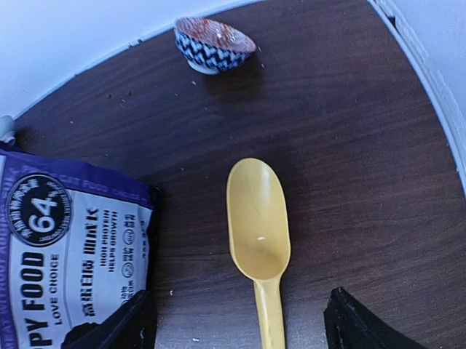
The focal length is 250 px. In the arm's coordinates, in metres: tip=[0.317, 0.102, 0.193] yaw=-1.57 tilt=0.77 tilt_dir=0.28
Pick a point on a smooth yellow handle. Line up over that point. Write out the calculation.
Smooth yellow handle: pixel (267, 298)
Spot straight below the gripper: (278, 273)
Offset right in the image ≈ -0.011 m
Offset up in the image ≈ -0.024 m
Image right, in the arm's axes = (cos(yaw), sin(yaw)) = (cos(-1.57), sin(-1.57)) = (0.001, -1.000)
Image up, in the arm's axes = (-sin(yaw), cos(yaw)) = (1.000, 0.001)
Move = offset right × image right + offset up × image up = -0.011 × (0.001, -1.000) + (-0.024) × (1.000, 0.001) = (-0.024, 0.011) m
Target = tip + move = (0.317, 0.102) + (-0.024, 0.011) = (0.293, 0.113) m
Distance to move = √((-0.024)² + 0.011²) = 0.026 m
Lined up to begin with (within 0.02 m)? 0.026 ≥ 0.02, so no
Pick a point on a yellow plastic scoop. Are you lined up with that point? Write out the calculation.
Yellow plastic scoop: pixel (256, 206)
Spot straight below the gripper: (278, 273)
Offset right in the image ≈ -0.018 m
Offset up in the image ≈ 0.067 m
Image right, in the arm's axes = (cos(yaw), sin(yaw)) = (cos(-1.57), sin(-1.57)) = (0.001, -1.000)
Image up, in the arm's axes = (-sin(yaw), cos(yaw)) = (1.000, 0.001)
Move = offset right × image right + offset up × image up = -0.018 × (0.001, -1.000) + 0.067 × (1.000, 0.001) = (0.067, 0.018) m
Target = tip + move = (0.317, 0.102) + (0.067, 0.018) = (0.384, 0.120) m
Distance to move = √(0.067² + 0.018²) = 0.069 m
Lined up (within 0.02 m)? 0.069 ≥ 0.02, so no
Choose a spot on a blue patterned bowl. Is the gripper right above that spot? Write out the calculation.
Blue patterned bowl: pixel (214, 47)
Spot straight below the gripper: (278, 273)
Offset right in the image ≈ -0.052 m
Offset up in the image ≈ 0.247 m
Image right, in the arm's axes = (cos(yaw), sin(yaw)) = (cos(-1.57), sin(-1.57)) = (0.001, -1.000)
Image up, in the arm's axes = (-sin(yaw), cos(yaw)) = (1.000, 0.001)
Move = offset right × image right + offset up × image up = -0.052 × (0.001, -1.000) + 0.247 × (1.000, 0.001) = (0.247, 0.052) m
Target = tip + move = (0.317, 0.102) + (0.247, 0.052) = (0.564, 0.154) m
Distance to move = √(0.247² + 0.052²) = 0.252 m
Lined up (within 0.02 m)? 0.252 ≥ 0.02, so no
